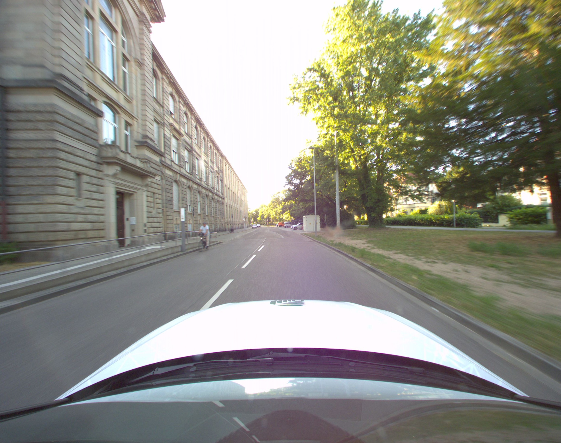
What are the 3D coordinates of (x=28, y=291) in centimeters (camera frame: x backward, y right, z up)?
(-480, -585, -161)

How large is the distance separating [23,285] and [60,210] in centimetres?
440

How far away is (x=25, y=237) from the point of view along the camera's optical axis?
7891mm

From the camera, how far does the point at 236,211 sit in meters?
59.6

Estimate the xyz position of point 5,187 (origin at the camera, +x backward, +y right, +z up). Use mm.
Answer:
(-7689, -10204, 1192)

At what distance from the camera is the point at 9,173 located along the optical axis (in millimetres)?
7822

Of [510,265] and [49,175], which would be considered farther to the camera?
[49,175]

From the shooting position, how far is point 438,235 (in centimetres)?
1322

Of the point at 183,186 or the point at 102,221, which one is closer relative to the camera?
the point at 102,221

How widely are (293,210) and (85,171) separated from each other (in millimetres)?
58212

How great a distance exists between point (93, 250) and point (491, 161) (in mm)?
17056

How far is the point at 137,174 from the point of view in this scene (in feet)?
41.3

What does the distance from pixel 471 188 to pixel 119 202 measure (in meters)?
18.3

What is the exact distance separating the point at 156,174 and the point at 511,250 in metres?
17.5

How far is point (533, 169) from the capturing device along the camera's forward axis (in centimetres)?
730

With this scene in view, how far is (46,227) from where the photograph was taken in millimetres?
7937

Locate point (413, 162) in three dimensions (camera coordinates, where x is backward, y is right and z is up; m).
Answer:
(-10.26, 6.31, 2.76)

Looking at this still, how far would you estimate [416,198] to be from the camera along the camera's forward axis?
63.0 ft

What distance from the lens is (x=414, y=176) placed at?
11805mm

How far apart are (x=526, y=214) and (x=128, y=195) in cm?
3169

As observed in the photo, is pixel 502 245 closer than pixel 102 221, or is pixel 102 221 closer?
pixel 502 245

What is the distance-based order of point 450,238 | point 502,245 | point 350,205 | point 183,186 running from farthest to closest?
point 350,205
point 183,186
point 450,238
point 502,245

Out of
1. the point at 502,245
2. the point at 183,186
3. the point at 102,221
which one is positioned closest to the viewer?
the point at 502,245
